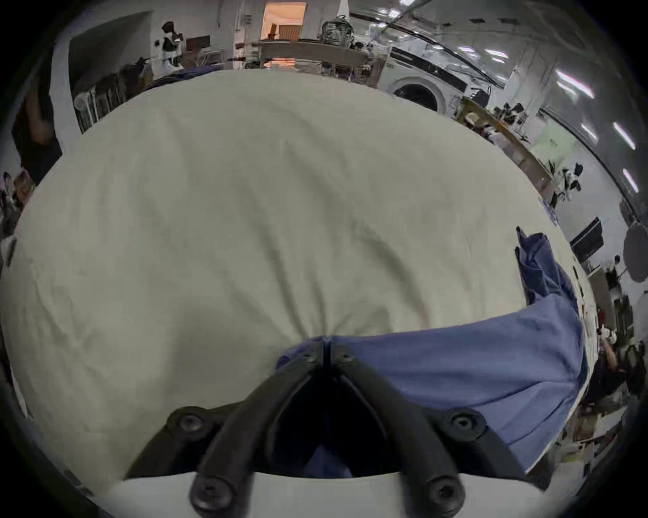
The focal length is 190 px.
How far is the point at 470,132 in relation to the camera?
0.598 m
